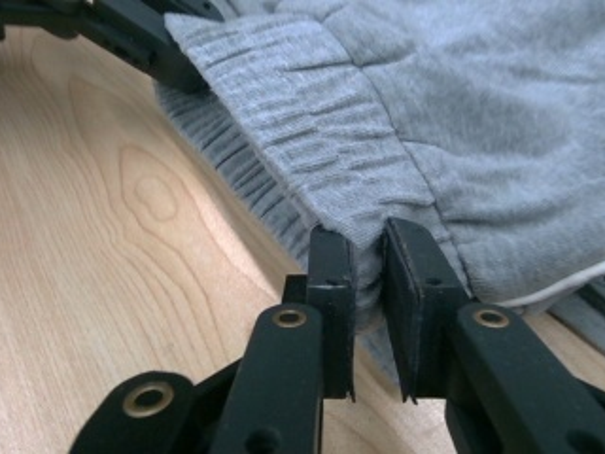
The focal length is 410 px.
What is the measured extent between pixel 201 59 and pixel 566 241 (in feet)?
0.35

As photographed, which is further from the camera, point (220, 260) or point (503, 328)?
point (220, 260)

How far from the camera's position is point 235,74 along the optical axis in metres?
0.11

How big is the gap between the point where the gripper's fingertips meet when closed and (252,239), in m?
0.05

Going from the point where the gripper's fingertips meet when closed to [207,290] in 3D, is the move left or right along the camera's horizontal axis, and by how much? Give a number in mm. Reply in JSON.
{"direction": "left", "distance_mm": 49}

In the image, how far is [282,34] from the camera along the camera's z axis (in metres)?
0.12

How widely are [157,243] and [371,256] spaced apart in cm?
8.7

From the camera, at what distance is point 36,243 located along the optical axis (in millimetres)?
154

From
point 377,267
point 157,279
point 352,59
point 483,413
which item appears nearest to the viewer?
point 483,413

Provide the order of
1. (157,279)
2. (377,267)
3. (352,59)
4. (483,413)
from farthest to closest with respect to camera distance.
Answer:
(157,279), (352,59), (377,267), (483,413)

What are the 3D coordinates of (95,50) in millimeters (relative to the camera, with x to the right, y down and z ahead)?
(-101, -87, 207)

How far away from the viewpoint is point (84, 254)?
150mm

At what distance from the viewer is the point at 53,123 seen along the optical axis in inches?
7.22

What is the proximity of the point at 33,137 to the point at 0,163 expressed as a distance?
0.02 meters

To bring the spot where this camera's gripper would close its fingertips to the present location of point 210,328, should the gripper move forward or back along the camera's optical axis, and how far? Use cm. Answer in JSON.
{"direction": "forward", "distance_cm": 2.2}

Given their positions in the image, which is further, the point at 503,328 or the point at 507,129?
the point at 507,129

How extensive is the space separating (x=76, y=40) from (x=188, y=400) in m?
0.22

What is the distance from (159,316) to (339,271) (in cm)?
8.1

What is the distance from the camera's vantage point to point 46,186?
16.6cm

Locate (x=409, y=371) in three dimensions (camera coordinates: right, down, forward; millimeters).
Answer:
(20, 28, 77)

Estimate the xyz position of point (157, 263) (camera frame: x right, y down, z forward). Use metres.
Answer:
(-0.050, 0.013, 0.146)

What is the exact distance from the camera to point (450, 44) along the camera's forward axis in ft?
0.40

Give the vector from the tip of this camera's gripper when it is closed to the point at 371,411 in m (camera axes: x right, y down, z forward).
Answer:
(0.003, 0.045, 0.005)

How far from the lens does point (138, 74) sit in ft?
0.64

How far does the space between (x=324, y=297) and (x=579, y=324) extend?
0.272ft

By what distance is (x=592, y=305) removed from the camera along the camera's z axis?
11.0cm
